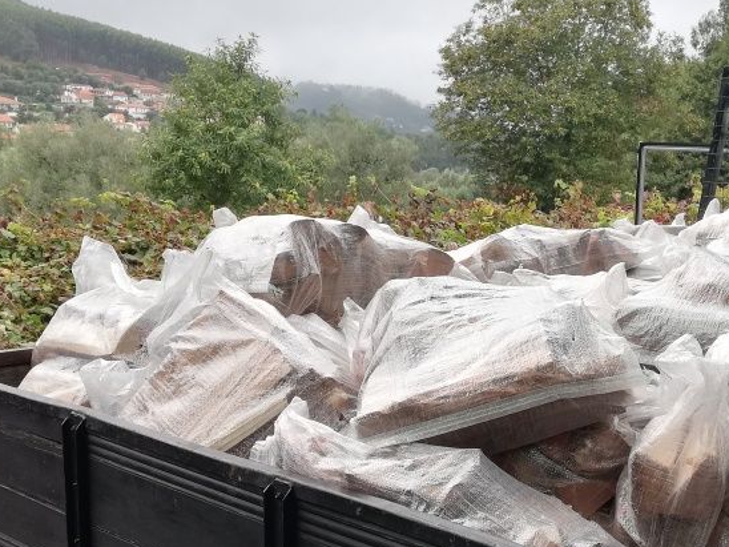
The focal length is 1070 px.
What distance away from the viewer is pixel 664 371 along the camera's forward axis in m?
1.73

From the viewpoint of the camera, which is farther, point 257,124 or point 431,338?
point 257,124

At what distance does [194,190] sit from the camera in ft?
103

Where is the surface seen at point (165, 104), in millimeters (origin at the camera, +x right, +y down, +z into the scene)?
(-5958, -5107, 33863)

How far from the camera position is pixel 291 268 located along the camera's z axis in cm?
263

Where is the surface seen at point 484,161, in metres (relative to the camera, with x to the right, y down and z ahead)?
(4.03, -3.72, 35.68)

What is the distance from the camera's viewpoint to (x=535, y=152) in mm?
34900

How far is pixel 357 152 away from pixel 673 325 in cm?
5066

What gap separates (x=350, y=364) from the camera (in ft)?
7.53

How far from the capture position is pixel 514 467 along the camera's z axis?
6.07 ft

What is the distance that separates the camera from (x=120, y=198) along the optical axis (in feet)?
35.5

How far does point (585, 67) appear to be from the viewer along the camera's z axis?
113 feet

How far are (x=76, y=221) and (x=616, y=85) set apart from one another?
27.4m

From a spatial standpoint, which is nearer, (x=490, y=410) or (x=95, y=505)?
(x=490, y=410)

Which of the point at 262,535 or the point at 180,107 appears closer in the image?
the point at 262,535

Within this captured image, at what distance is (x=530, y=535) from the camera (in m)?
1.57

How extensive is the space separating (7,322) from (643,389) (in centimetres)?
690

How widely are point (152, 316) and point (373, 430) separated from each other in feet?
3.16

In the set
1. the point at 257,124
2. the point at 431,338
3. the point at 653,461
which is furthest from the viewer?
the point at 257,124

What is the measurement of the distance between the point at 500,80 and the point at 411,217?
2483cm

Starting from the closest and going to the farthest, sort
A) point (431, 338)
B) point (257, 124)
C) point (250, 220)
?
point (431, 338)
point (250, 220)
point (257, 124)

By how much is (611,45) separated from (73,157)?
76.2 ft

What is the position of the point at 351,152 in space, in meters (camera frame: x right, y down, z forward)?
(-0.53, -5.83, 52.63)
